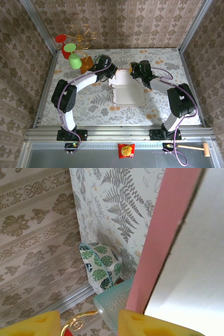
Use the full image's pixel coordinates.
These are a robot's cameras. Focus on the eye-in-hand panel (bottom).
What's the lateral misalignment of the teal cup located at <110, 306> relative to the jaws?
Looks like 3.5 cm right.
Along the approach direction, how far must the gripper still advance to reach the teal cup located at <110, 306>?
14.2 cm along the approach axis.
